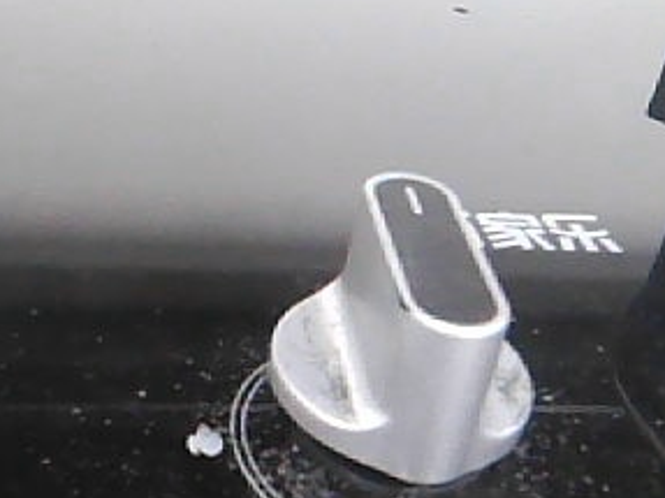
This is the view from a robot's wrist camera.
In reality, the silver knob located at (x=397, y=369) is 3.6 cm wide.
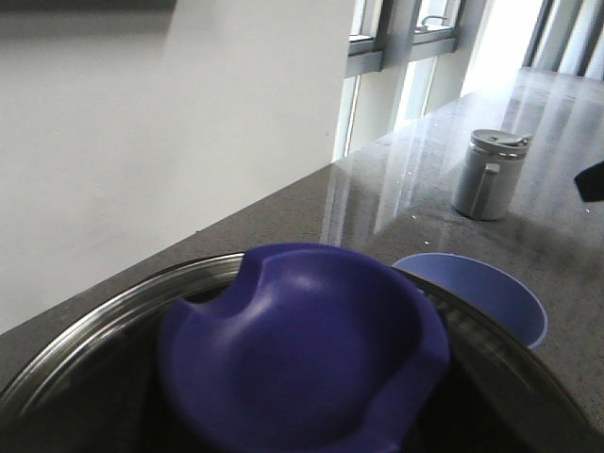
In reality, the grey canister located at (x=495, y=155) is 7.9 cm wide.
